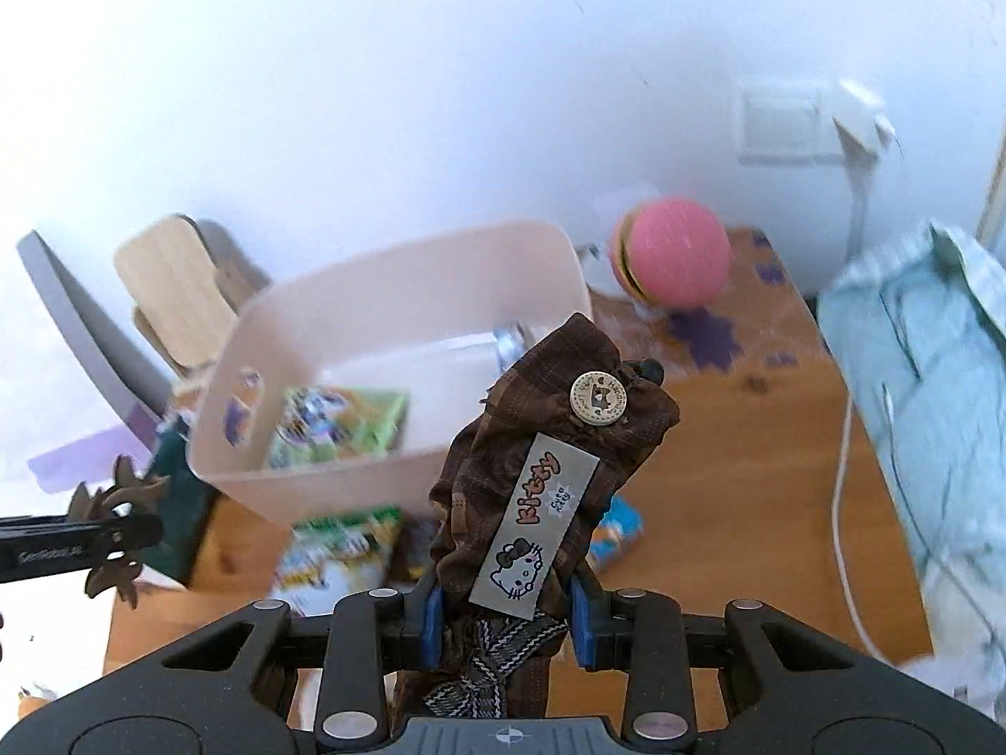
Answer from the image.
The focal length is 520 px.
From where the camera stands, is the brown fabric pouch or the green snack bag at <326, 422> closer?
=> The brown fabric pouch.
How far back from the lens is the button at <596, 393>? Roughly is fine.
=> Around 4 inches.
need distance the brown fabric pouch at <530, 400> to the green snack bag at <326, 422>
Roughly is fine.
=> Around 15 inches.
